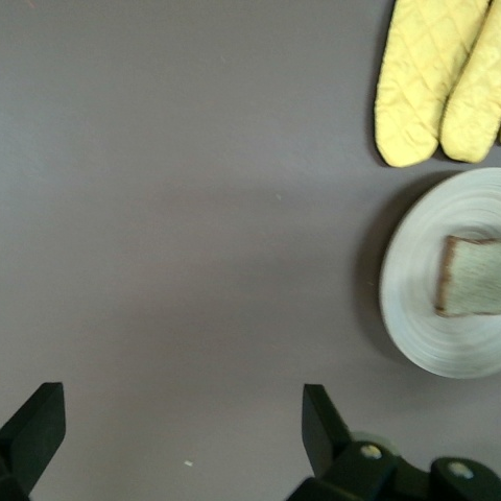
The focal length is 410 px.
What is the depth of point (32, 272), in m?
0.482
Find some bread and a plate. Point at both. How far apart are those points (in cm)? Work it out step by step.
Bread: at (482, 277), depth ≈ 55.9 cm
Plate: at (424, 313), depth ≈ 57.5 cm
Offset across the image ≈ 9.1 cm
Depth offset = 57.5 − 55.9 = 1.6 cm
Total distance = √(offset across the image² + depth offset²) = √(9.1² + 1.6²) = 9.2 cm
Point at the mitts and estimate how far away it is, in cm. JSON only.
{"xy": [451, 78], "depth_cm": 52.3}
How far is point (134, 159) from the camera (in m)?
0.481
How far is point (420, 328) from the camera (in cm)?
56.9
